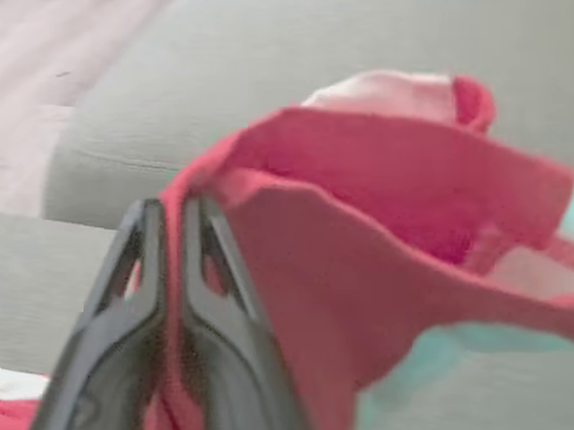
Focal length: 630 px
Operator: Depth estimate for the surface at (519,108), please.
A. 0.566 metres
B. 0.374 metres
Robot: A.
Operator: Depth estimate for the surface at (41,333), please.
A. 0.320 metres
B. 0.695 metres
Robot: A.
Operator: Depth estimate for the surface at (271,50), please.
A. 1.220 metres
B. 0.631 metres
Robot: B.
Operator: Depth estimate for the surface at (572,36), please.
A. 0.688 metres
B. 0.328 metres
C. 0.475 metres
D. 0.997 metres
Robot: A.
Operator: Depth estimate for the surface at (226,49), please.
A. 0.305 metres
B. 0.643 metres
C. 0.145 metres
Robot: B.
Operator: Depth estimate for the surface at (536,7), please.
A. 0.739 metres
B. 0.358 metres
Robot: A.
